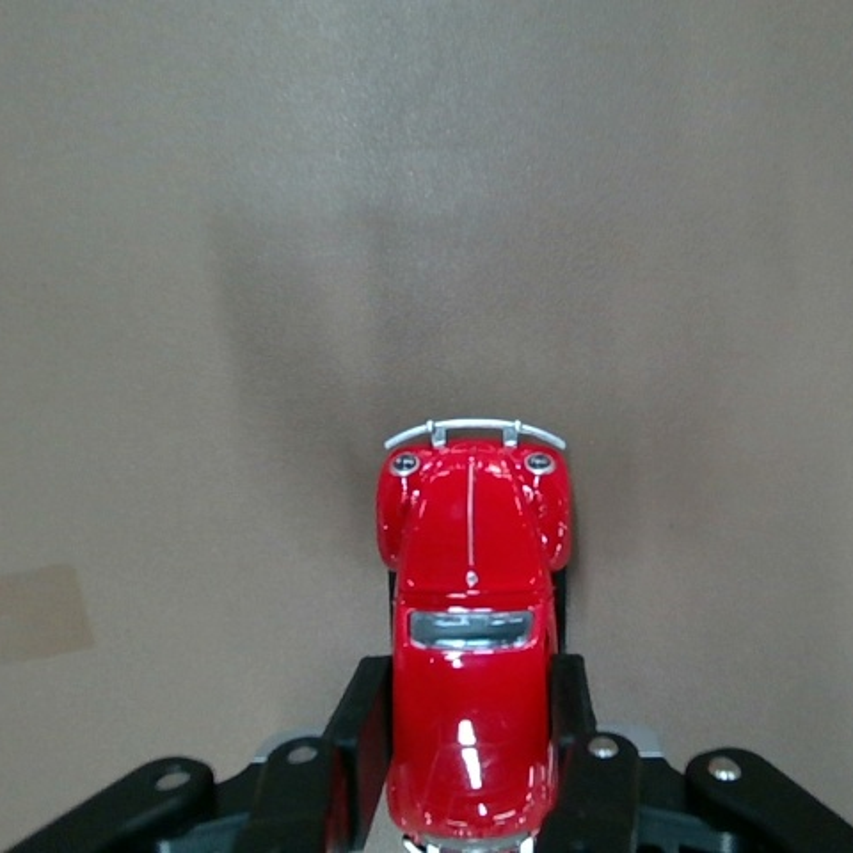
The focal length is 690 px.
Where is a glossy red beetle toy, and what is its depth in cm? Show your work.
Position in the image: (471, 505)
Endpoints: (393, 636), (557, 636)
Apparent span = 557 − 393 = 164 px
True span ≈ 3.5 cm
Distance = focal length × true span / apparent span = 690 × 3.5 / 164 = 14.7 cm
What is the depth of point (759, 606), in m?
0.180
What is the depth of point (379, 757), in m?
0.145
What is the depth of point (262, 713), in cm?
18.0
